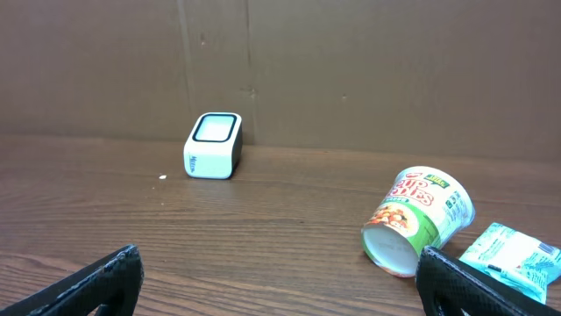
> Which of pixel (383, 224) or pixel (254, 127) is the shorter distance from the camera?
Pixel (383, 224)
> What depth does the camera see pixel (172, 263) at? Measure in centimeters. Don't use digits.
Thirty-four centimetres
> In terms of distance from the camera, by what margin does pixel (460, 153) exceed pixel (443, 240)? Measure in centimeters. Don't use digits.
Twenty-seven centimetres
> Need depth of pixel (544, 276) from the camera. Measure in centimeters. Don't use digits.
Twenty-eight centimetres
> Estimate how far from the lens pixel (65, 77) is. Measure in centimeters. Don't use digits.
Sixty-eight centimetres
> Calculate the distance from pixel (383, 224) to pixel (254, 127). Measure in centimeters. Don't use digits.
Forty-one centimetres
